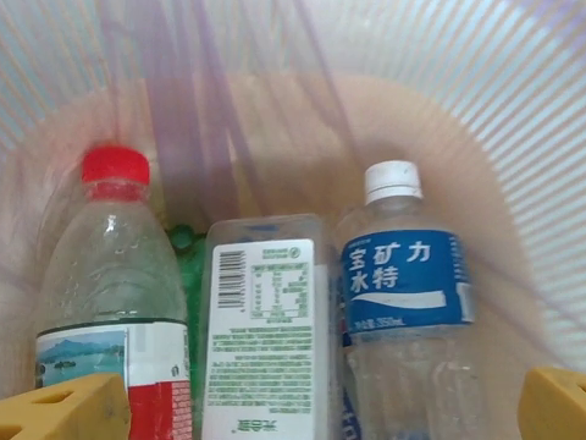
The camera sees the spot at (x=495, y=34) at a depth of 18 centimetres.
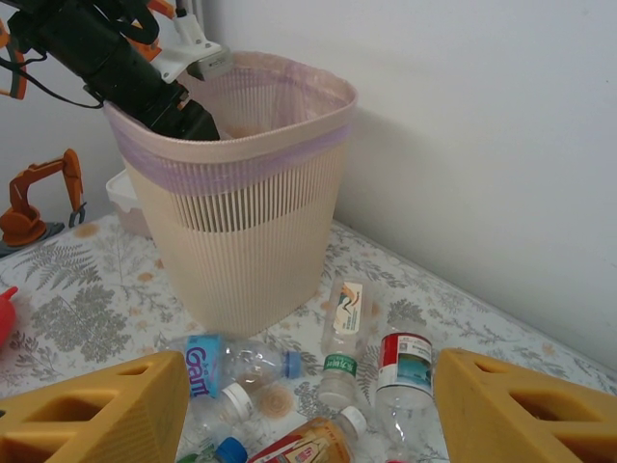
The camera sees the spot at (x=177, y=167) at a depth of 33 centimetres.
